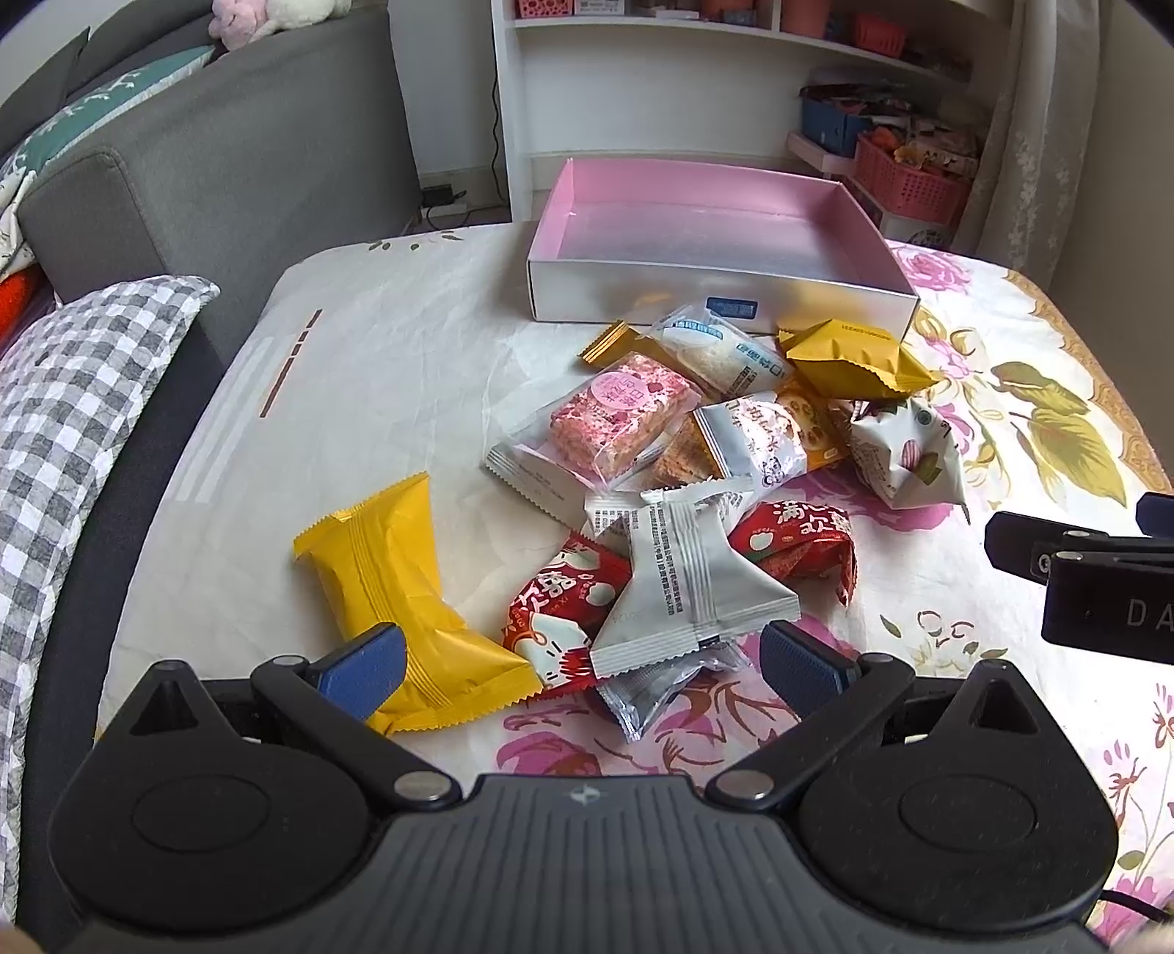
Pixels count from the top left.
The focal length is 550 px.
Query: hey, in this photo is the shallow pink box located at column 633, row 240 on the left or right side of the long yellow packet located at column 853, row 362?
Result: Left.
Query: Given that the pink basket located at column 910, row 194 won't move, must the shallow pink box located at column 633, row 240 go left or right to reach it?
Result: Right.
Query: The pink basket located at column 910, row 194 is where the pink sweet has to end up. Which way does it move, left or right?
Result: Right.
Query: depth check: moving the pink basket located at column 910, row 194 to the shallow pink box located at column 633, row 240, does it go closer to the camera or farther from it?
Result: Closer.
Query: Is the pink sweet narrow enough to fit between gripper fingers opened all the way to 8 centimetres?
Result: Yes.
